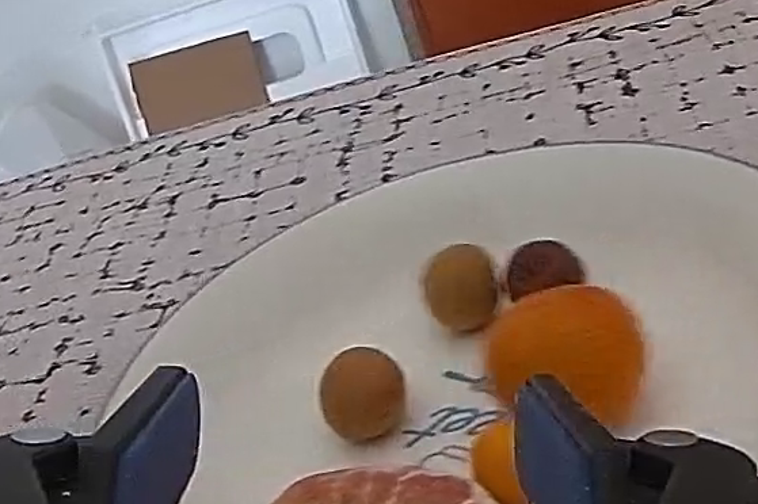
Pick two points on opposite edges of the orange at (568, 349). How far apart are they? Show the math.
Physical span ~ 4.1 cm
Edge pixels: (488, 332), (645, 366)
Apparent span = sqrt((645 - 488)**2 + (366 - 332)**2) = 161 px
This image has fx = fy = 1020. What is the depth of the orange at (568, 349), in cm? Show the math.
Depth = focal length * physical span / apparent span = 1020 * 4.1 / 161 = 26.0 cm
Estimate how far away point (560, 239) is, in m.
0.32
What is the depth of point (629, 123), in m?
0.41
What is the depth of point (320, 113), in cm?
53.9
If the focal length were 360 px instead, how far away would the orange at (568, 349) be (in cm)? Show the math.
Depth = focal length * physical span / apparent span = 360 * 4.1 / 161 = 9.2 cm
